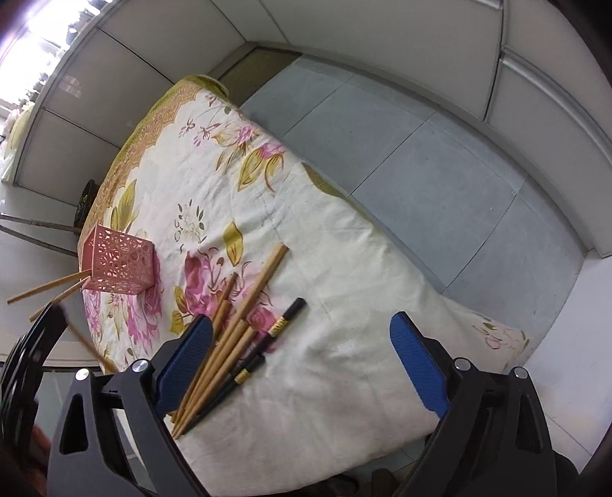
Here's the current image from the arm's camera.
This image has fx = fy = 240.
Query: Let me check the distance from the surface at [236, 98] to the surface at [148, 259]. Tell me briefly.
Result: I get 83.6 centimetres.
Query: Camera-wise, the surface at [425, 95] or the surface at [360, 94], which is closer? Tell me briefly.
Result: That would be the surface at [425, 95].
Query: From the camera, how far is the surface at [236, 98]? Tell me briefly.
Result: About 80.7 centimetres.
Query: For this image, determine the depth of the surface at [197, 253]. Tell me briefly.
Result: About 24.6 centimetres from the camera.
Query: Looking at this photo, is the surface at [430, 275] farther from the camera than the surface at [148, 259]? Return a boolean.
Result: True
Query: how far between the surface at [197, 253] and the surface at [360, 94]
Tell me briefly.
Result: They're about 64.7 centimetres apart.
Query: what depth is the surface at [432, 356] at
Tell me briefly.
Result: Depth: 7.3 centimetres.
